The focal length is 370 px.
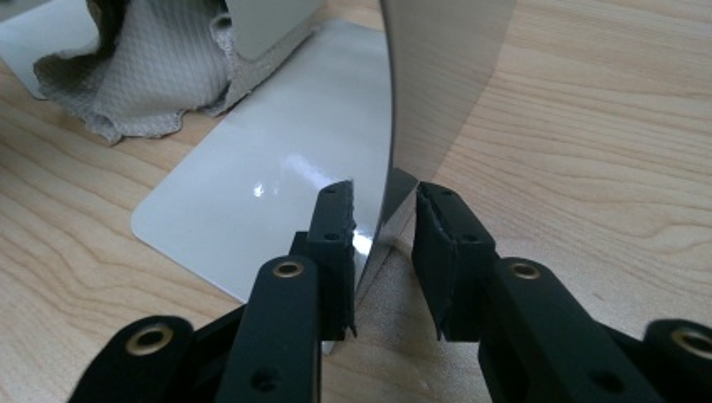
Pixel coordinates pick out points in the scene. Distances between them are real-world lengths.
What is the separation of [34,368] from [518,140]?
172 millimetres

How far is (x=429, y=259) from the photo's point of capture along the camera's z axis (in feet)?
0.280

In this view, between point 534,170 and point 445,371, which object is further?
point 534,170

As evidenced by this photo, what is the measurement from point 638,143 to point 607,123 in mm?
13

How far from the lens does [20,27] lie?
197mm

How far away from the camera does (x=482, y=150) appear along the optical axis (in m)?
0.136

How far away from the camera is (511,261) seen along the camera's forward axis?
7.0cm

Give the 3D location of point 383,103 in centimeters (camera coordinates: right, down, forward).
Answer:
(1.2, -4.1, 15.1)

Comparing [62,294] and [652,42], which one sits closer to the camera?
[62,294]

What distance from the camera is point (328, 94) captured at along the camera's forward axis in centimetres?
15.5

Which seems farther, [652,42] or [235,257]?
[652,42]

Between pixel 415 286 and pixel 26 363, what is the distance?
0.373 ft

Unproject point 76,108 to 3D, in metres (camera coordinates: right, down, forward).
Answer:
(-0.120, -0.041, 0.156)

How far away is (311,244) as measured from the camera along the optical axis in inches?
2.83

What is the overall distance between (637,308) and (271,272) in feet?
0.342

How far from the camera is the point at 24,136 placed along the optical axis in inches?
5.97

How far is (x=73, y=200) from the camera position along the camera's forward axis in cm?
13.3

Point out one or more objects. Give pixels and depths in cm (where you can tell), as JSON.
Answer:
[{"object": "glossy grey base plate", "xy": [277, 158], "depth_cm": 13.8}, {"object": "curved upright panel", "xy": [445, 76]}]
